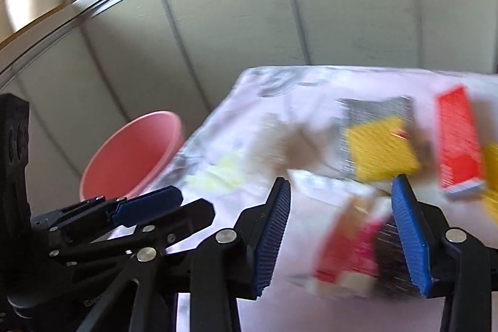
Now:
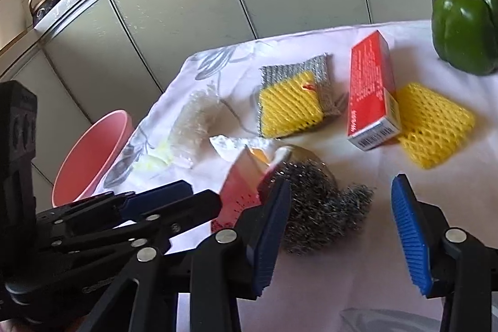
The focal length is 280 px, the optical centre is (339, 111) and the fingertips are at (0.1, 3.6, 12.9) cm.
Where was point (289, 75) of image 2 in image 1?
[375, 116]
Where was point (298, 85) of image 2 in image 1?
[389, 130]
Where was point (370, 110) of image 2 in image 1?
[463, 168]
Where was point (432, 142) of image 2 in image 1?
out of view
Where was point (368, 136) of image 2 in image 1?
[462, 194]
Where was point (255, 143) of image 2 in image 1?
[351, 187]
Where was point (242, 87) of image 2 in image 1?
[318, 116]
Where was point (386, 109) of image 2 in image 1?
[478, 170]
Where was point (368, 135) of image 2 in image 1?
[463, 193]
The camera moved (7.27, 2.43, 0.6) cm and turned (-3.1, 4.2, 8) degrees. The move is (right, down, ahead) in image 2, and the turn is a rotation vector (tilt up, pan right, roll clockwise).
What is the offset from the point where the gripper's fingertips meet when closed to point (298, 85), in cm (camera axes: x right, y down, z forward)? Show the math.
Match in image 1: (389, 130)
Lens distortion: small
With the camera's turn undone = (389, 130) rotated by (3.1, -4.2, -8) degrees = (369, 109)
Disparity in x = 369 - 298 = 71 px
Pixels from centre = 369 - 339 = 30 px
Depth = (focal length * move right - pixels from centre * move ahead) / disparity = (280 * 7.27 - 30 * 0.6) / 71 = (2035.6 - 18) / 71 = 2017.6 / 71 = 28.4 cm
Right of the camera = (x - centre x) * depth / focal length = (298 - 339) * 28.4 / 280 = -4.2 cm
Down from the camera = (y - centre y) * depth / focal length = (85 - 111) * 28.4 / 280 = -2.6 cm
Offset = (right, down, depth) - fingertips = (-4.2, -2.6, 28.4) - (0.1, 3.6, 12.9) = (-4.3, -6.2, 15.5) cm
If I closed now, would that point be between the fingertips? no
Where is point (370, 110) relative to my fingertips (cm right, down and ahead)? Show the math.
Match in image 1: (463, 168)
Lens distortion: too large to triangulate
Estimated depth: about 22.6 cm
Right of the camera = (x - centre x) * depth / focal length = (370 - 339) * 22.6 / 280 = 2.5 cm
Down from the camera = (y - centre y) * depth / focal length = (110 - 111) * 22.6 / 280 = -0.1 cm
Offset = (right, down, depth) - fingertips = (2.5, -0.1, 22.6) - (0.1, 3.6, 12.9) = (2.4, -3.7, 9.7) cm
If I closed now, would that point be between the fingertips? no
